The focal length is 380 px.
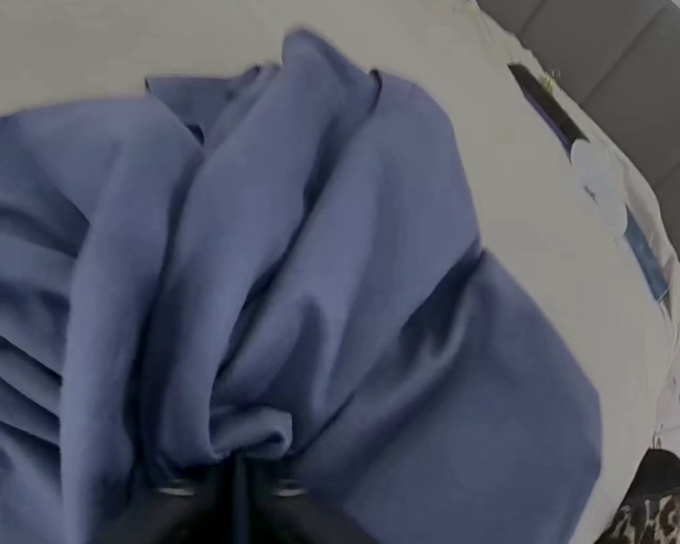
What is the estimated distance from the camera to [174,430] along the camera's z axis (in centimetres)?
8.6

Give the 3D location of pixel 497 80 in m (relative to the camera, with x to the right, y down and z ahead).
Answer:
(0.215, -0.241, 0.439)

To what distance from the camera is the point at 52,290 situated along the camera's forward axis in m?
0.104

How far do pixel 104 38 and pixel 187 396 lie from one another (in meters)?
0.248

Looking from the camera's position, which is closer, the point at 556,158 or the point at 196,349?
the point at 196,349

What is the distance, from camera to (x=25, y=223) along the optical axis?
0.374ft

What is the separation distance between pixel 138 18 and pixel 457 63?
0.345m

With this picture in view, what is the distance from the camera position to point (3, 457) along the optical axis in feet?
0.263

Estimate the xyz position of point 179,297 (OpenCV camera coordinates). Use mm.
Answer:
(-43, 7, 95)

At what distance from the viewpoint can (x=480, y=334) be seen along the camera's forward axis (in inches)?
7.08

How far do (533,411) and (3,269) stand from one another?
0.798ft

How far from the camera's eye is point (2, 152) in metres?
0.115

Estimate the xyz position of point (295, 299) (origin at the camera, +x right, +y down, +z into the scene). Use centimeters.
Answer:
(-1.3, 0.8, 10.9)

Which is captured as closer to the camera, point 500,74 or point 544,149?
point 544,149

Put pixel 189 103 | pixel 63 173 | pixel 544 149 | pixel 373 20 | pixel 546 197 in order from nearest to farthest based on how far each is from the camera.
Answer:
pixel 63 173 → pixel 189 103 → pixel 546 197 → pixel 373 20 → pixel 544 149

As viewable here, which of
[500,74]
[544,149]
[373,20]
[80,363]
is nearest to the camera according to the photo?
[80,363]

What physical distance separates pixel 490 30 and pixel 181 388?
702mm

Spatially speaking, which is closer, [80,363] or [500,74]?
[80,363]

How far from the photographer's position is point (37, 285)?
0.333 ft

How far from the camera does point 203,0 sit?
10.42 inches

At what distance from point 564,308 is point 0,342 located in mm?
343

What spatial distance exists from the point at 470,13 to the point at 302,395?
2.360ft

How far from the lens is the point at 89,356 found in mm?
79
